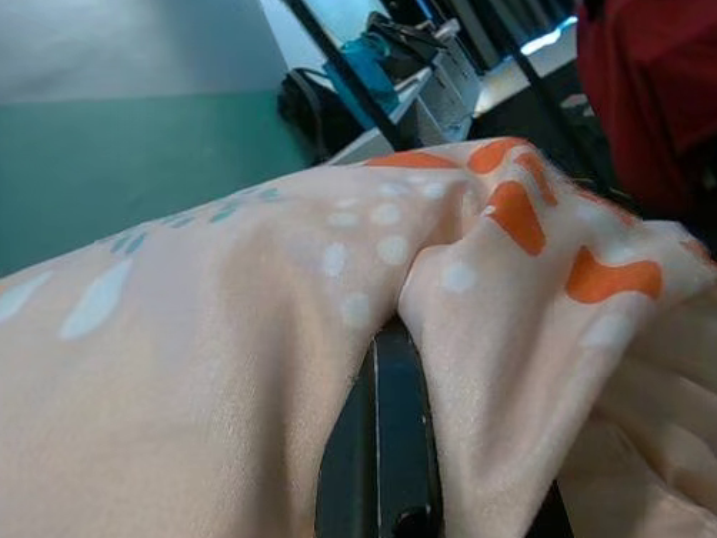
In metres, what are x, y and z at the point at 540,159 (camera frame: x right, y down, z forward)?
(0.045, -0.027, 0.142)

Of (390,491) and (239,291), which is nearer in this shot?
(390,491)

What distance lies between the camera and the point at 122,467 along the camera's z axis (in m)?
0.093

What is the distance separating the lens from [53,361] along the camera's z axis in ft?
0.394

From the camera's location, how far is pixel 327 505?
0.231 feet

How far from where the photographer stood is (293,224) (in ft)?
0.426

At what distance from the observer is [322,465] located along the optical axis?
7.6 centimetres

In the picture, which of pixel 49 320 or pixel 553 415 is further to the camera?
pixel 49 320

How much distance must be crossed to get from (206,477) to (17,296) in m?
0.099

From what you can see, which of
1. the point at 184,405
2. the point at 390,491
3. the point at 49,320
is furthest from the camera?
the point at 49,320

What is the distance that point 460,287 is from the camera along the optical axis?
0.321 ft

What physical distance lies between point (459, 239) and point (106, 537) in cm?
8.4

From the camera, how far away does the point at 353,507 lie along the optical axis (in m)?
0.068

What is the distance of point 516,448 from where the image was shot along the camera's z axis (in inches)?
3.00

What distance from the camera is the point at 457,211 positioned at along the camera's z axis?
12.8 cm

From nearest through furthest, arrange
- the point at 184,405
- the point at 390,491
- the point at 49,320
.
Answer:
the point at 390,491 < the point at 184,405 < the point at 49,320

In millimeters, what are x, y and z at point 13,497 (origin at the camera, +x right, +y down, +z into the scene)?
(-57, 38, 98)

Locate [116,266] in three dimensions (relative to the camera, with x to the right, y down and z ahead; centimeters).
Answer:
(-6.1, -0.1, 14.6)

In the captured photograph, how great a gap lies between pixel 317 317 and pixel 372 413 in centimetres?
3.1

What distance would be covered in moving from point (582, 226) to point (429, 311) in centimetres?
4.5

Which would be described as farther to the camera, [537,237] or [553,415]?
[537,237]

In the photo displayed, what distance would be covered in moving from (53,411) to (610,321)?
0.330 ft
